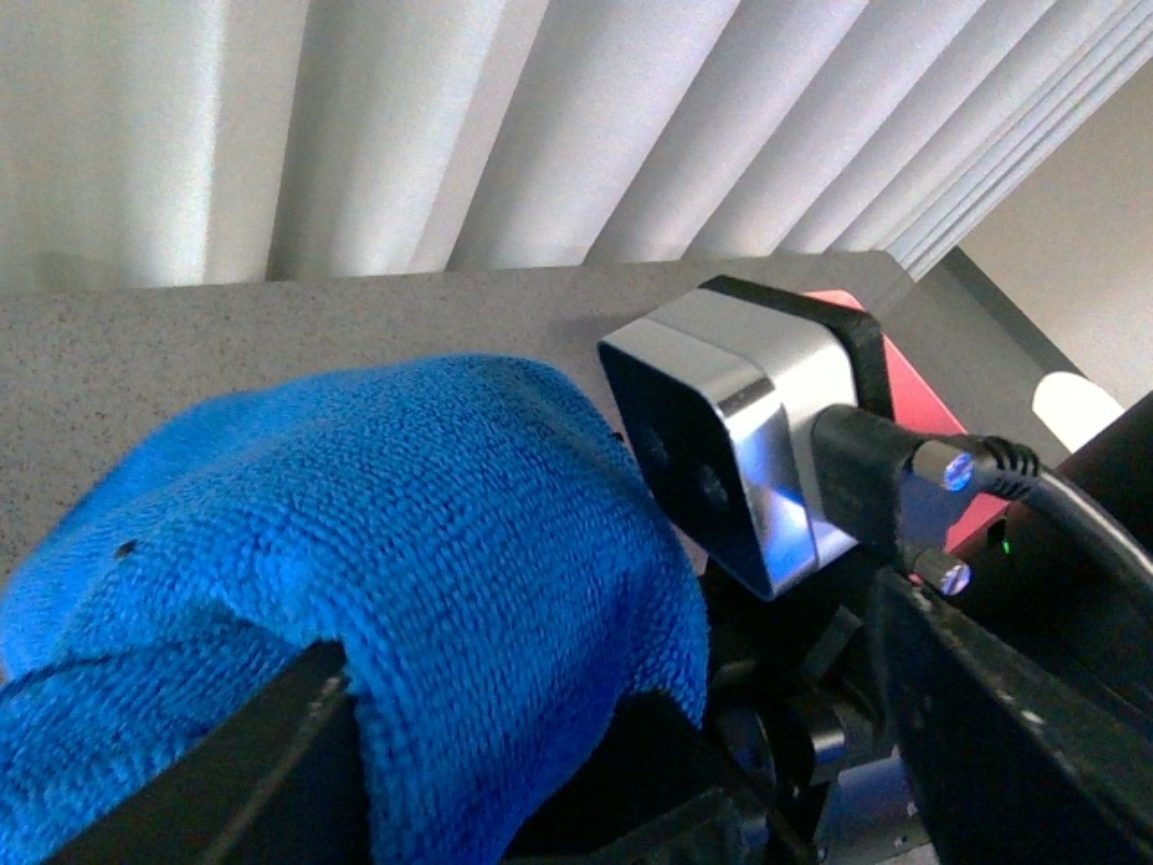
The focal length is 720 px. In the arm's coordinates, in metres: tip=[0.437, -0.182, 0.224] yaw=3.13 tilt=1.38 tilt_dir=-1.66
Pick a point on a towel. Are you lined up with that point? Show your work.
Towel: pixel (442, 514)
Spot straight below the gripper: (604, 640)
Error right in the picture ≈ -0.029 m
Error up in the picture ≈ 0.007 m
Picture right, in the arm's axes = (cos(yaw), sin(yaw)) = (cos(3.13), sin(3.13)) = (-1.000, 0.012)
Picture up, in the arm's axes = (-sin(yaw), cos(yaw)) = (-0.012, -1.000)
Move = error right × picture right + error up × picture up = -0.029 × (-1.000, 0.012) + 0.007 × (-0.012, -1.000) = (0.029, -0.007) m
Target = tip + move = (0.437, -0.182) + (0.029, -0.007) = (0.466, -0.189) m
Distance to move = √(0.029² + (-0.007)²) = 0.030 m
Lined up (within 0.02 m)? 0.030 ≥ 0.02, so no
